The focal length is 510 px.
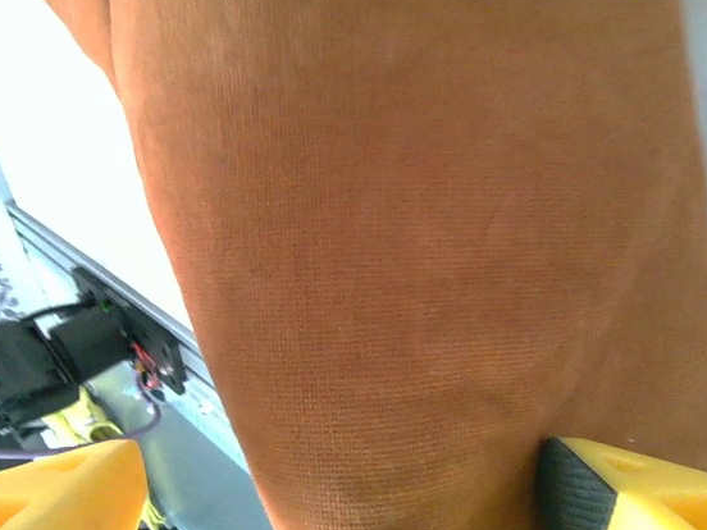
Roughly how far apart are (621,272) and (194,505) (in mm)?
700

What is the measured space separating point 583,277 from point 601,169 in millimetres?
21

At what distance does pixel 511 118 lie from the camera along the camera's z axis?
93 millimetres

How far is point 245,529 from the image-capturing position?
54.2 centimetres

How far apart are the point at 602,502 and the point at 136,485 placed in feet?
0.25

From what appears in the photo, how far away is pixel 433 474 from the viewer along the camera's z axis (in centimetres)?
7.8

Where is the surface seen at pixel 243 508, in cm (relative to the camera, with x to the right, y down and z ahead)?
(-11.3, 25.1, 50.8)

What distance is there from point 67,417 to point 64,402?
12.35 inches

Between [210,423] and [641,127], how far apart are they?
444 mm

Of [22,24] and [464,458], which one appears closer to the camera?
[464,458]

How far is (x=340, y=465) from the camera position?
77mm

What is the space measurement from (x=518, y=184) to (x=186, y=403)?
0.47 meters

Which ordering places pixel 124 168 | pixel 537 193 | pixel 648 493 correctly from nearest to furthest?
1. pixel 648 493
2. pixel 537 193
3. pixel 124 168

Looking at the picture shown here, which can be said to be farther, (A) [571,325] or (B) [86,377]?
(B) [86,377]

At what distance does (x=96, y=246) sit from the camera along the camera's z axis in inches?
18.70

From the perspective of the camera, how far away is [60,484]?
6.9cm

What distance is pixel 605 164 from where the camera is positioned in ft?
0.32

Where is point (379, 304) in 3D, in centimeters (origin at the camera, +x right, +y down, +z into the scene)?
(0.4, 0.6, 8.1)

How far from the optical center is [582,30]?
0.324 ft

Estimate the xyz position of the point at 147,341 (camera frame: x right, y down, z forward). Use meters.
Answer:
(-0.192, 0.071, 0.463)

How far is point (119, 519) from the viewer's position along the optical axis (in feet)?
0.27

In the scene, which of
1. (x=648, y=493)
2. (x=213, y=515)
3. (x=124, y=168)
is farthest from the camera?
(x=213, y=515)

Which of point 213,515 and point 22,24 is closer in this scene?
point 22,24
